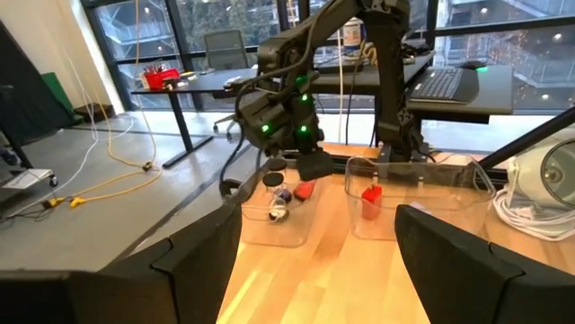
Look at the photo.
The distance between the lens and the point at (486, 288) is 6.3 centimetres.
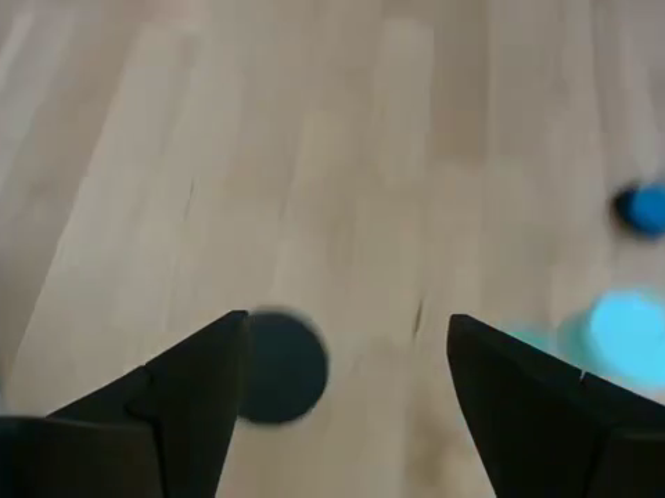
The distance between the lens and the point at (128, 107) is 31.9 centimetres.
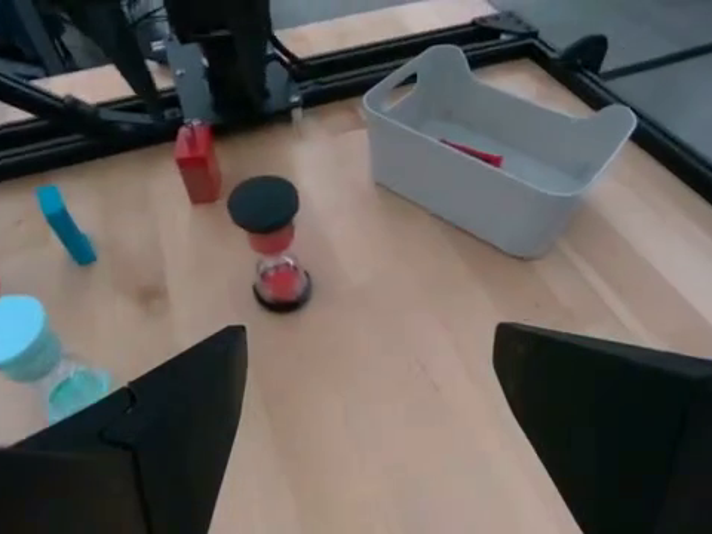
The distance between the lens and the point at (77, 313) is 37.1 centimetres.
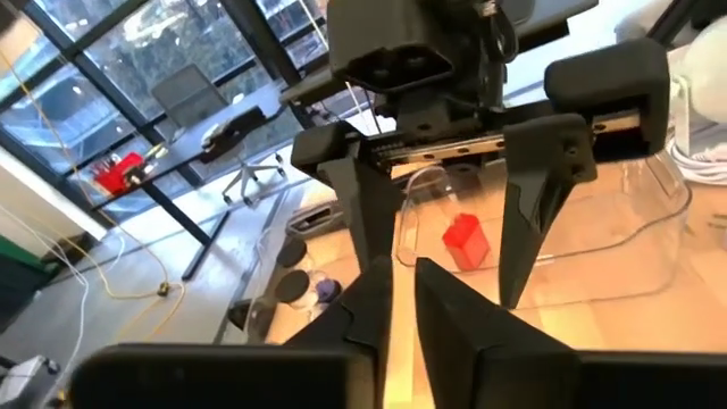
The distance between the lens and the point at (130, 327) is 259.6 centimetres.
